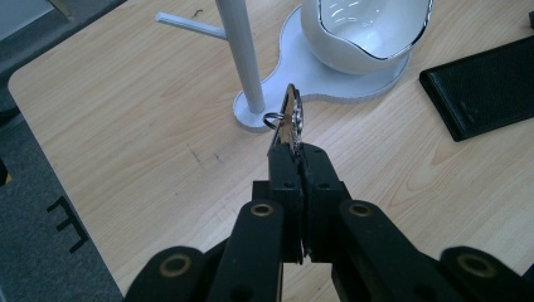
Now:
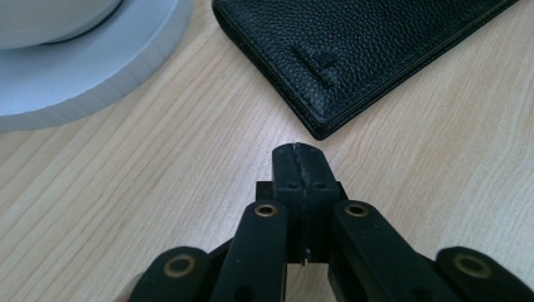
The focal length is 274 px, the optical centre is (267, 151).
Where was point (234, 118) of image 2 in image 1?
[420, 123]
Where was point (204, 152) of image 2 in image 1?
[406, 133]
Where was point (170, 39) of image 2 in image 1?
[397, 80]
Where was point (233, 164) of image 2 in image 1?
[418, 140]
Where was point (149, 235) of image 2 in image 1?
[381, 157]
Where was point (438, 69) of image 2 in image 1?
[516, 127]
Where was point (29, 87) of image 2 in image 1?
[341, 86]
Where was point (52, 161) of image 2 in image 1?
[340, 118]
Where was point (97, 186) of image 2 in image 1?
[360, 133]
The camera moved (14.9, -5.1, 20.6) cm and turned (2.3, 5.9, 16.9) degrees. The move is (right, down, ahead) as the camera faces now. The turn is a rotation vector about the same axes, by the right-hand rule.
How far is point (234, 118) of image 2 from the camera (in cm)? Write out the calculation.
In image 1: (420, 123)
Lens distortion: small
Corrected for the turn = (420, 123) rotated by (-2.3, -5.9, -16.9) degrees = (372, 98)
Shift in x = 372 - 234 = 138 px
Pixels from centre = 372 - 267 = 105 px
Depth = (focal length * move right - pixels from centre * move ahead) / shift = (274 * 14.9 - 105 * 20.6) / 138 = (4082.6 - 2163) / 138 = 1919.6 / 138 = 13.9 cm
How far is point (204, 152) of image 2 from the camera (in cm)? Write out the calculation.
In image 1: (406, 133)
Lens distortion: small
Corrected for the turn = (406, 133) rotated by (-2.3, -5.9, -16.9) degrees = (363, 111)
Shift in x = 363 - 204 = 159 px
Pixels from centre = 363 - 267 = 96 px
Depth = (focal length * move right - pixels from centre * move ahead) / shift = (274 * 14.9 - 96 * 20.6) / 159 = (4082.6 - 1977.6) / 159 = 2105 / 159 = 13.2 cm
